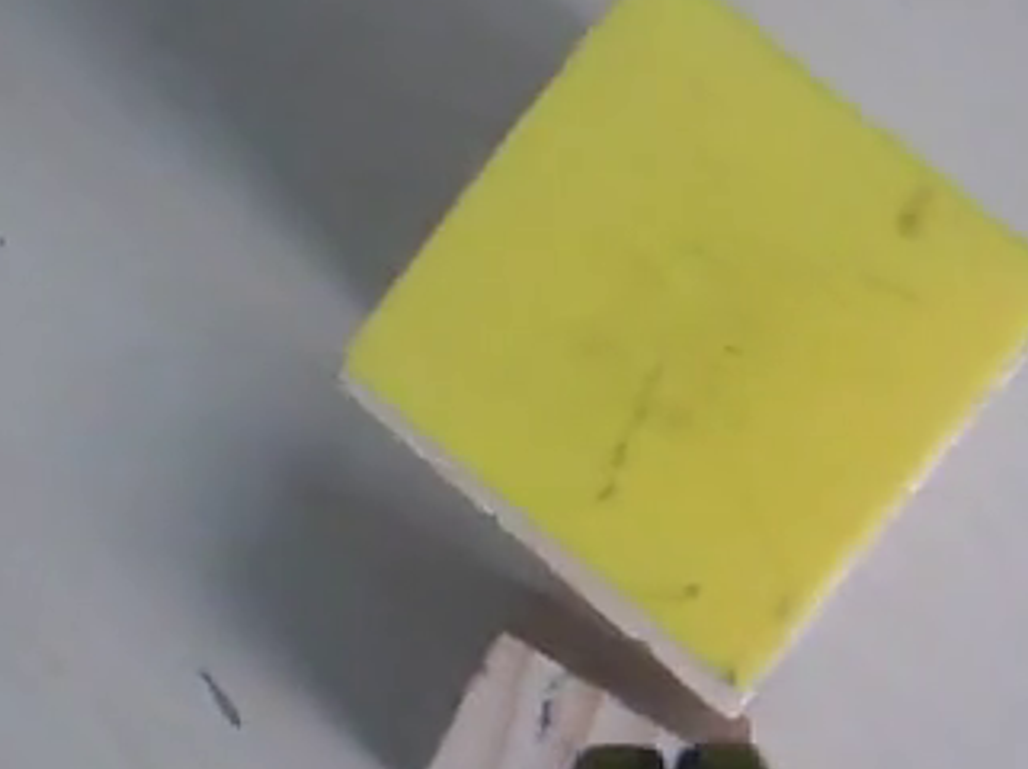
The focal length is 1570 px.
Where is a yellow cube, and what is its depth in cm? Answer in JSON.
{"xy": [702, 325], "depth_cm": 17.7}
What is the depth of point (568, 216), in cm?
17.9
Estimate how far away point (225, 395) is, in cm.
32.8
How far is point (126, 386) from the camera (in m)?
0.329
